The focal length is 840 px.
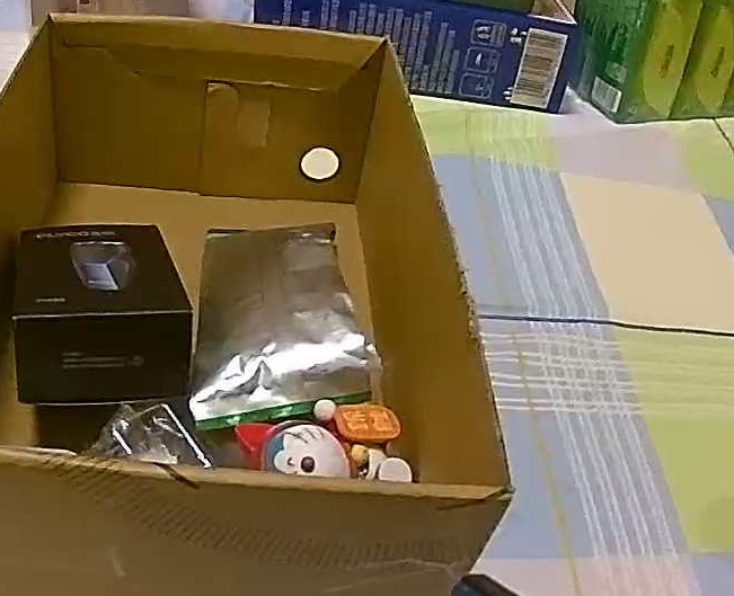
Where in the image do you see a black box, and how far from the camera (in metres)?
(100, 311), 0.349 metres

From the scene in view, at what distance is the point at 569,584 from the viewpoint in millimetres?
393

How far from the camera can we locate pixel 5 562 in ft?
0.878

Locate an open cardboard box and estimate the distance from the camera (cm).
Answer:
(195,556), 27.1 cm

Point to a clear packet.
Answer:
[149, 437]

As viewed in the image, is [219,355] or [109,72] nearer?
[219,355]

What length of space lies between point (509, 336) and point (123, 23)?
0.302m

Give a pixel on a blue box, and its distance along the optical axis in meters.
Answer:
[465,47], 0.697 meters

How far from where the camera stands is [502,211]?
62.0 cm

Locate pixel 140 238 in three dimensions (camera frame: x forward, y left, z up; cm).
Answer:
(43.9, 12.0, 3.3)

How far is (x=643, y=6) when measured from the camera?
0.693 m

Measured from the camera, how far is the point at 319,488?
250 millimetres

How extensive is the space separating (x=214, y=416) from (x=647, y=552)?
240 mm

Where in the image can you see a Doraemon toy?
[314,454]

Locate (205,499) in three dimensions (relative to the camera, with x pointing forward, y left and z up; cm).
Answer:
(24.9, 4.9, -6.2)

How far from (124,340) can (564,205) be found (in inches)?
15.71

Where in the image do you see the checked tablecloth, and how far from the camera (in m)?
[702,363], 0.542 m

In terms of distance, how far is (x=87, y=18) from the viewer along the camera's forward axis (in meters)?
0.471

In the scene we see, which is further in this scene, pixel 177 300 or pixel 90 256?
pixel 90 256

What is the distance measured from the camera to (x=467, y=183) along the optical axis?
638mm

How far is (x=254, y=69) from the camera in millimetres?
503

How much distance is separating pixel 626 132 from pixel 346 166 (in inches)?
13.09

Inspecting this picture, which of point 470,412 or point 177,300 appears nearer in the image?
point 470,412
